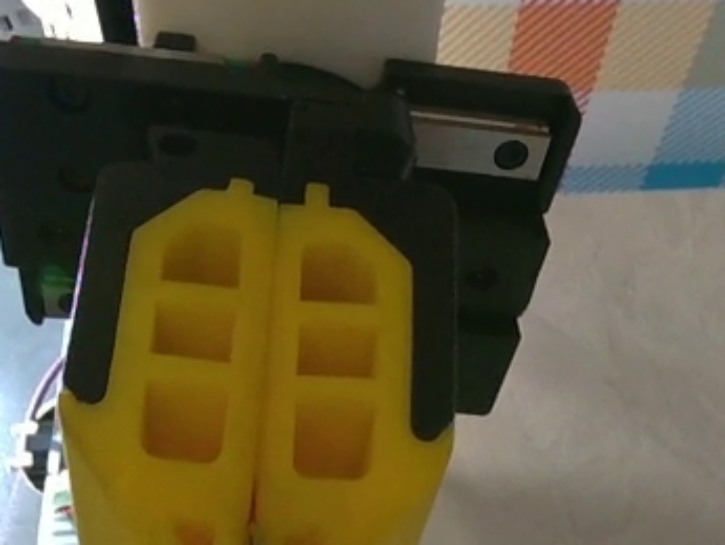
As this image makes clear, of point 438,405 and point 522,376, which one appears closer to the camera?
point 438,405

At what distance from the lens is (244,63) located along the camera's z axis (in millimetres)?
140

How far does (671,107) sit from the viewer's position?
0.839 m

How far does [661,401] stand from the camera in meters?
0.646

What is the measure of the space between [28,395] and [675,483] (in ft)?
1.587

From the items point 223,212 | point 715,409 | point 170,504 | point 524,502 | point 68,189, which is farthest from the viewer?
point 715,409

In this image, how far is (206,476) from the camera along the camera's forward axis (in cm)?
9.6

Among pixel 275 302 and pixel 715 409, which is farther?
pixel 715 409

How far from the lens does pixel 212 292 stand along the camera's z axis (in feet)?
0.353

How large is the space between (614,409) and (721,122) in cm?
37.4

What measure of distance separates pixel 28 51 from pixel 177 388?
63 mm

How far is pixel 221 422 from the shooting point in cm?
10.1

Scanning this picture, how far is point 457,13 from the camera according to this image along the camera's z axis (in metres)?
0.731

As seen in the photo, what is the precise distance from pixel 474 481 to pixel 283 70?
0.486 m

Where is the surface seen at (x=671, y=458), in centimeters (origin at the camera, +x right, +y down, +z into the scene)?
(22.6, 13.7, 60.9)

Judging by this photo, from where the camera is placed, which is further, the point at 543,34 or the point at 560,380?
the point at 543,34

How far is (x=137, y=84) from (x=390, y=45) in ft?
0.153

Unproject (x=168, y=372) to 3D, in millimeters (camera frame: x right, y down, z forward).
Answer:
(-24, 12, 101)

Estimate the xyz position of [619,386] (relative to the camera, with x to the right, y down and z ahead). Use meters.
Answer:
(0.200, 0.090, 0.653)

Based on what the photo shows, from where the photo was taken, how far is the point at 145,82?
128 mm

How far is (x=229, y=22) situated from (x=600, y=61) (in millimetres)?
700

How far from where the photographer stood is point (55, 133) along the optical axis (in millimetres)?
131

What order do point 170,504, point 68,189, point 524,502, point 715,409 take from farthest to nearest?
point 715,409 → point 524,502 → point 68,189 → point 170,504
